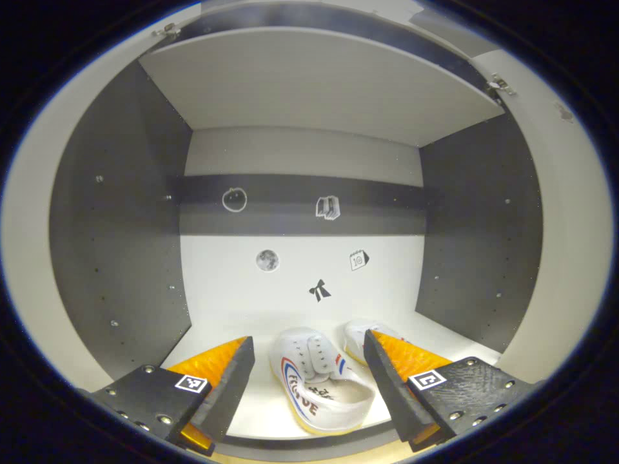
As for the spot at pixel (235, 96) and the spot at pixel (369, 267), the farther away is the spot at pixel (369, 267).
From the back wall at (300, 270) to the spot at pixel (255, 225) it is 13.6 centimetres.
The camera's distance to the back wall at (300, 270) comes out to 40.5 centimetres.
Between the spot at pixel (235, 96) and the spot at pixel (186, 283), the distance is 40.5 centimetres.
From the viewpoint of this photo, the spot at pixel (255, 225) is 37.7 centimetres away.
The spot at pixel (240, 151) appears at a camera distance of 35.7 centimetres.
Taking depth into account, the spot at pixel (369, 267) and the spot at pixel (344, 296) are 9.0 centimetres apart.
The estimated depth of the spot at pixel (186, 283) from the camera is 35.9 centimetres.
